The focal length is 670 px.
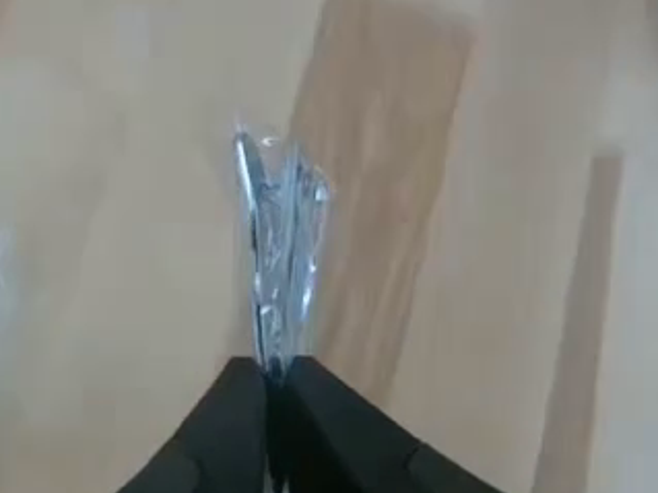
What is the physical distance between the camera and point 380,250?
0.627 ft

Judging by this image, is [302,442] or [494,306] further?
[494,306]

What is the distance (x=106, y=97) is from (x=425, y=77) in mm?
94

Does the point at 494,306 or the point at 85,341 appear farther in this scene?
the point at 494,306

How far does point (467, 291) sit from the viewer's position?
0.20 m

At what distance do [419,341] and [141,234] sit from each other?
3.20 inches

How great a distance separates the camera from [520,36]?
217 millimetres

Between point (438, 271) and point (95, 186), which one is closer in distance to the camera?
point (95, 186)

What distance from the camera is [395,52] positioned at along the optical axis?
0.20m

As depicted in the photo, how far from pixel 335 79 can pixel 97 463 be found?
0.410 ft

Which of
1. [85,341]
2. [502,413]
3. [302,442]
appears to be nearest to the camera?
[302,442]

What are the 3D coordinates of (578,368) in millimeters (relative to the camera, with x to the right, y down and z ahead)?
(69, 34, 199)

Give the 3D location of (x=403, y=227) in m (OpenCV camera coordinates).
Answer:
(0.020, -0.005, 0.194)

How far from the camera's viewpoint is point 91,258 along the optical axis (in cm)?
17.0

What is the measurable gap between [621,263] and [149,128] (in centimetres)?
14.1

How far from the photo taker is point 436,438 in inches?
7.25

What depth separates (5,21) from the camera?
177 millimetres

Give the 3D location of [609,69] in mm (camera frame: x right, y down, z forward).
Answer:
(84, -54, 222)

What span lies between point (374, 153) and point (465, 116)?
31 millimetres

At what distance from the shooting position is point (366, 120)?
0.20 metres

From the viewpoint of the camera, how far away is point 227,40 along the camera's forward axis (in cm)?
19.3

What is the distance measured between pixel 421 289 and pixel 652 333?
6.9 centimetres

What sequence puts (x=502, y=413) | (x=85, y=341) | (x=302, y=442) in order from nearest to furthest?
(x=302, y=442) → (x=85, y=341) → (x=502, y=413)
